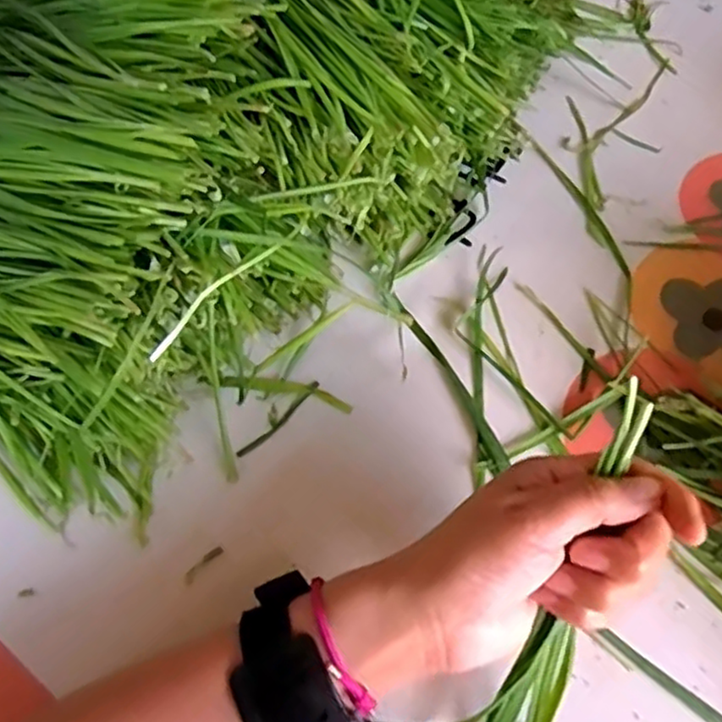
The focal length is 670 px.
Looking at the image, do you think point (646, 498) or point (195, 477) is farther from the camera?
point (195, 477)

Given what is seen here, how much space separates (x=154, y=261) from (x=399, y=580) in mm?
179

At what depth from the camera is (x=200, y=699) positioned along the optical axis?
262mm

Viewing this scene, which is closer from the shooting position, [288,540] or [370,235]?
[288,540]

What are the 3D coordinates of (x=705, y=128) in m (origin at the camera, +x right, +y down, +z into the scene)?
(0.241, -0.166, 0.478)

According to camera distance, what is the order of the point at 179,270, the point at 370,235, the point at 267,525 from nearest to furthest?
the point at 179,270 < the point at 267,525 < the point at 370,235

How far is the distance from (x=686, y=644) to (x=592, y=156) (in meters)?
0.296

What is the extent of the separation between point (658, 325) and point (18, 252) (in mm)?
352

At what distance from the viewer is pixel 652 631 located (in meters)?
0.331

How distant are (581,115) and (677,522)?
1.041ft

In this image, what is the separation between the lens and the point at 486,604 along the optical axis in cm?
26.4

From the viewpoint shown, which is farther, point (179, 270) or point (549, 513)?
point (179, 270)

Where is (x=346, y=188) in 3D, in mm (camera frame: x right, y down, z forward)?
(-9, -95, 357)

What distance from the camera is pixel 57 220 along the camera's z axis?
309 mm

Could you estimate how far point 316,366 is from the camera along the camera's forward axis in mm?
383

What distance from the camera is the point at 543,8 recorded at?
52.3 centimetres

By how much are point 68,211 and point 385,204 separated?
0.175 meters

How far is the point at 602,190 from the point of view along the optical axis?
44.7 centimetres

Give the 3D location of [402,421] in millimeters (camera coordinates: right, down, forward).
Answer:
(21, 31, 367)

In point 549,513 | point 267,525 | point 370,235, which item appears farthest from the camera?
point 370,235

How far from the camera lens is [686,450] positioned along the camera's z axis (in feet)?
1.190

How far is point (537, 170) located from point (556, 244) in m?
0.060

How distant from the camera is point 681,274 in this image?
422 mm
